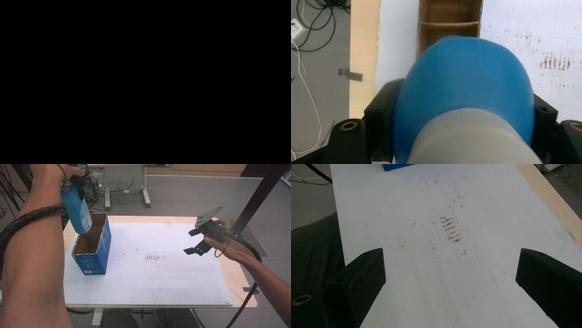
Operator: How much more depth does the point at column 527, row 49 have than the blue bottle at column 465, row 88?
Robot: Roughly 36.8 centimeters
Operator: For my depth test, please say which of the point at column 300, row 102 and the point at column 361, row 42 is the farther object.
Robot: The point at column 300, row 102
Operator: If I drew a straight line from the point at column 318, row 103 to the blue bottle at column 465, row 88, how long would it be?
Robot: Roughly 144.7 centimeters
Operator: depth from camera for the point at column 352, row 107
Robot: Roughly 51.3 centimeters
